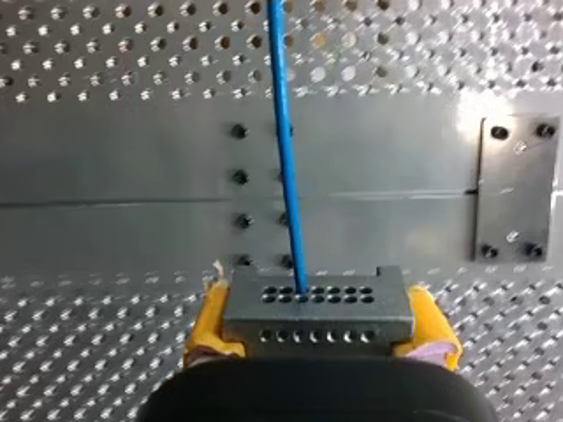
Question: What depth does the camera see the surface at column 294, row 145 at?
Answer: Roughly 35.3 centimetres.

Question: Quick one: depth of the surface at column 435, row 152?
Answer: Around 35.0 centimetres.

Question: Next, the distance between the surface at column 51, row 129 and the surface at column 435, row 152.
Answer: approx 25.2 centimetres

Question: From the camera, how far is the surface at column 51, row 129?
Answer: 35.7 centimetres, roughly.

